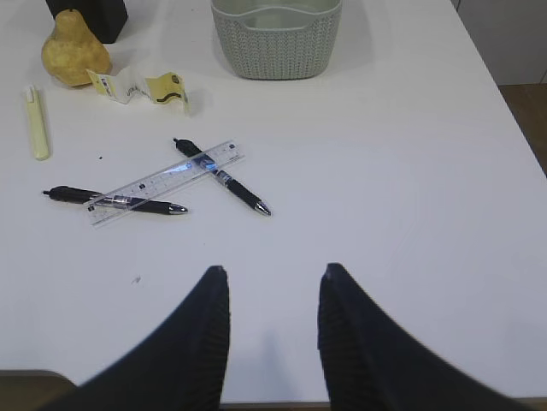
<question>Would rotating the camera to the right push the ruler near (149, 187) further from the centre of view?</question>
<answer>yes</answer>
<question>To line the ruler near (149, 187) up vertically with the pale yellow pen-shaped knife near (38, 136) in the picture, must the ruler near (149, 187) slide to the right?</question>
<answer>no</answer>
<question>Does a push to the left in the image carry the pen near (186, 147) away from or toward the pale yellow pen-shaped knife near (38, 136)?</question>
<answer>toward</answer>
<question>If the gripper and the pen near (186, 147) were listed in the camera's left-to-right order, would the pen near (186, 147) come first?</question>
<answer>yes</answer>
